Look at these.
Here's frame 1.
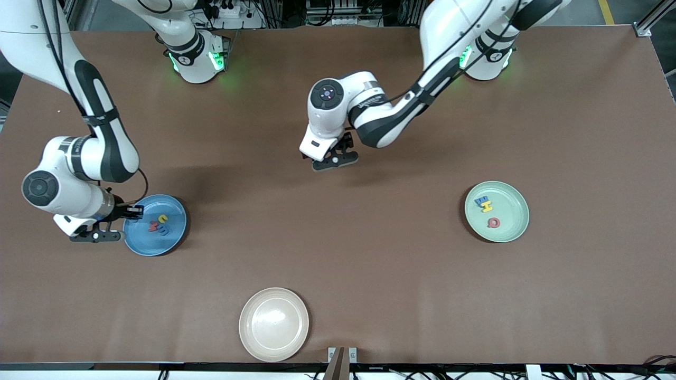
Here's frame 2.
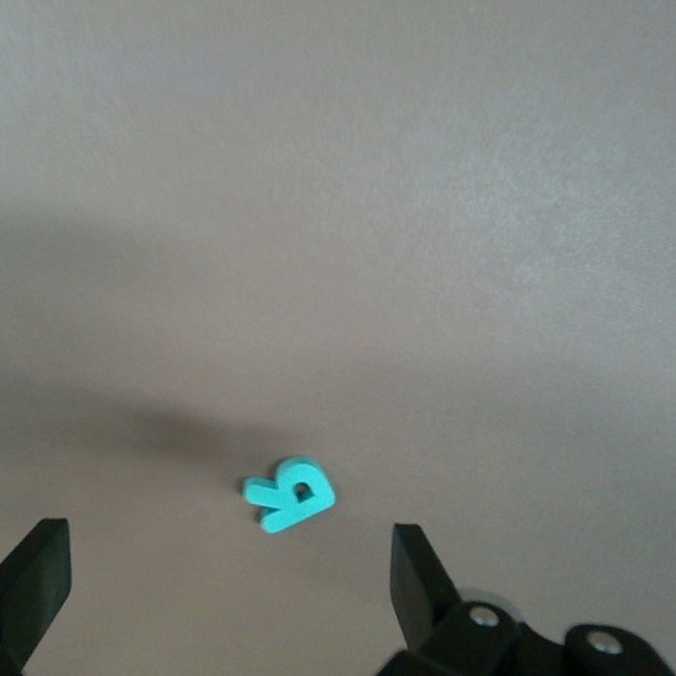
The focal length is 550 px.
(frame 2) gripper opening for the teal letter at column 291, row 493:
32 millimetres
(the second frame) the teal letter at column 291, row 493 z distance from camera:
236 millimetres
